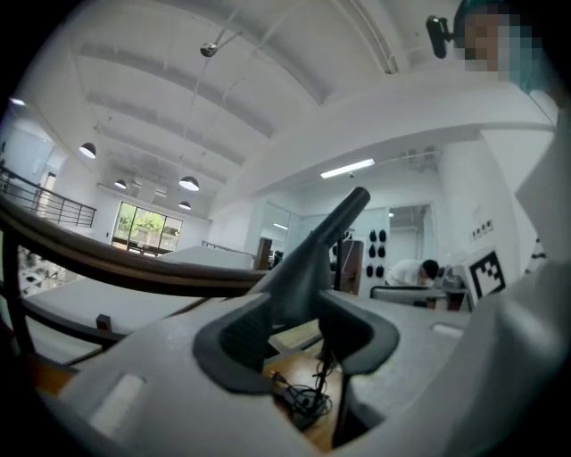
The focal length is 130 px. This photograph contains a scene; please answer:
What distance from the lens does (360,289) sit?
8.862 feet

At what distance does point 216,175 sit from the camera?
4722mm

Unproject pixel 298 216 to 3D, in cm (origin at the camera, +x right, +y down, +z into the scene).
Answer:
(26.7, -34.9, 440.1)

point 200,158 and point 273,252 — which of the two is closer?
point 200,158

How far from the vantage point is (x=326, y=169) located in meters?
1.597

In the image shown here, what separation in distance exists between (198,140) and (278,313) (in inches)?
185.26

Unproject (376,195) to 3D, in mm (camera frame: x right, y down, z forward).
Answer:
(2072, -747, 2877)

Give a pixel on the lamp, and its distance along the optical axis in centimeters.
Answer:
[189, 184], 287.0 centimeters

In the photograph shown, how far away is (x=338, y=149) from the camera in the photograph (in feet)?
4.407

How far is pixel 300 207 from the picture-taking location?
14.565ft

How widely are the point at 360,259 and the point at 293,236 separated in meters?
3.160

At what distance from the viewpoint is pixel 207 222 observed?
6.335 meters

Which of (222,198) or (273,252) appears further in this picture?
(273,252)

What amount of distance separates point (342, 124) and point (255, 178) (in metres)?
2.018

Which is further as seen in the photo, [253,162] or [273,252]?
[273,252]

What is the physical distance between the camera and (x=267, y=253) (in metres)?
2.096

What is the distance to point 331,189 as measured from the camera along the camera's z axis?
3850 mm

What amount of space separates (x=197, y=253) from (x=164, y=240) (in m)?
5.871
